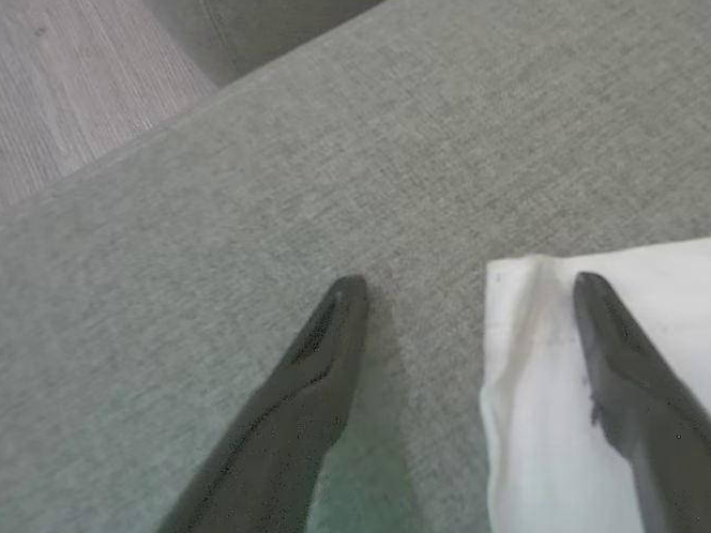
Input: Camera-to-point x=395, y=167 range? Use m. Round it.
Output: 0.11 m.
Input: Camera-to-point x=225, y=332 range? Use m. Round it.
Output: 0.11 m.
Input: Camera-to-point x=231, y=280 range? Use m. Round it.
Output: 0.11 m.
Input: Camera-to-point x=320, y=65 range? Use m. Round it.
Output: 0.13 m.
